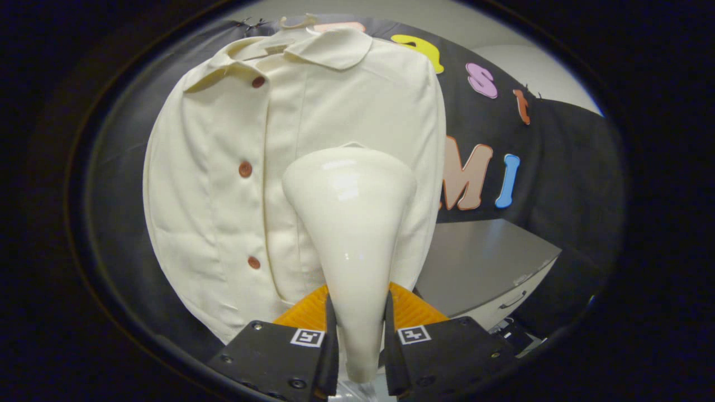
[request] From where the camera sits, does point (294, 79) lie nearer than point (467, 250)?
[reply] yep
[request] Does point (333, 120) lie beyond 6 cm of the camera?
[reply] yep
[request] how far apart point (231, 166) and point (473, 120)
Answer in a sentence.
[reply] The segment joining point (231, 166) and point (473, 120) has a length of 73.9 cm.
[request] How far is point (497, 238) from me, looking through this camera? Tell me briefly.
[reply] The depth at point (497, 238) is 41.0 cm.
